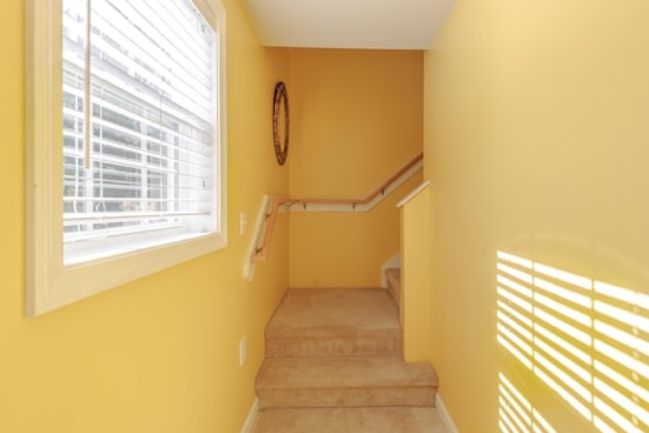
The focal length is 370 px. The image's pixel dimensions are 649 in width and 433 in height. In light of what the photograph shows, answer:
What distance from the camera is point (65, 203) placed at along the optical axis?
75 cm

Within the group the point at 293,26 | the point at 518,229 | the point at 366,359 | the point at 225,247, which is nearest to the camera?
the point at 518,229

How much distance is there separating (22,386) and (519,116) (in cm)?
138

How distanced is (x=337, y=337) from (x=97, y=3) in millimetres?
2207

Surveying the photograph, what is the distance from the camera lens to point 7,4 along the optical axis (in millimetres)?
586

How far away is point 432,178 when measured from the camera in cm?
229

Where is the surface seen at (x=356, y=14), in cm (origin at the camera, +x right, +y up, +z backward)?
(18, 107, -190)

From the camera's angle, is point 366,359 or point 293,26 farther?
point 366,359

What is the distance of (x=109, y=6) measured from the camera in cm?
85

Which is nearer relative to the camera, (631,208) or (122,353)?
(631,208)

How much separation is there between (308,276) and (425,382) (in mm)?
1653

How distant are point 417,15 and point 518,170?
3.85ft

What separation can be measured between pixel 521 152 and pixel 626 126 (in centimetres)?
45

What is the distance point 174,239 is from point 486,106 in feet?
4.12

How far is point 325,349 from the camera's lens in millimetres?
2534

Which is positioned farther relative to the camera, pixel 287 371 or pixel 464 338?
pixel 287 371

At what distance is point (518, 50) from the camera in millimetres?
1162

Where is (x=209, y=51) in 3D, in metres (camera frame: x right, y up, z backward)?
(-0.46, 0.66, -1.49)

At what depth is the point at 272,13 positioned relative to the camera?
1.94 meters

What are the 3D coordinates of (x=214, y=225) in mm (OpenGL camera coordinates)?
(-439, -32, -1545)

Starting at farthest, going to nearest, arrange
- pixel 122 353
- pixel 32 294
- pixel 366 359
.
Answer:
pixel 366 359
pixel 122 353
pixel 32 294

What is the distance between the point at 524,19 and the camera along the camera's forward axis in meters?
1.12

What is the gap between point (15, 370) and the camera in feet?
2.07
